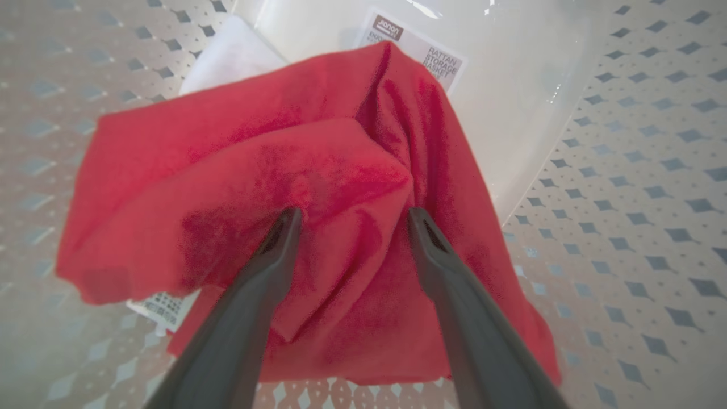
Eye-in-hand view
pixel (150, 91) depth from viewpoint:
12.7 cm
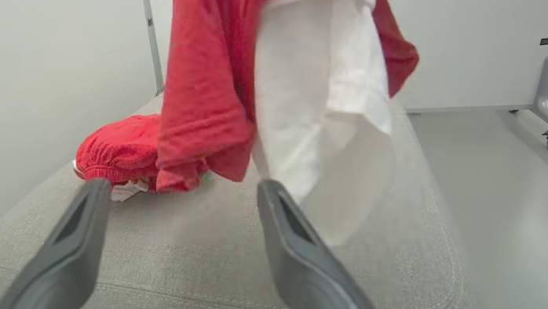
the seat at pixel (241, 301) depth from viewpoint:
32.3 cm
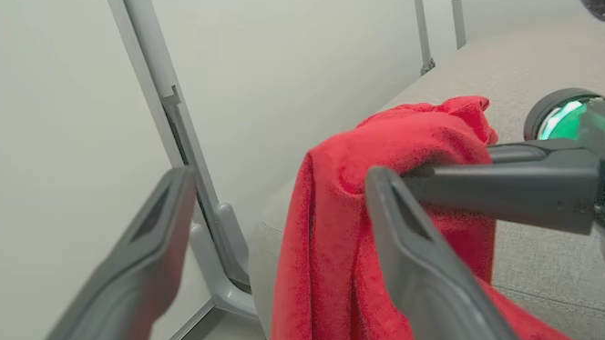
pixel (340, 78) depth from viewpoint:
120.2 cm
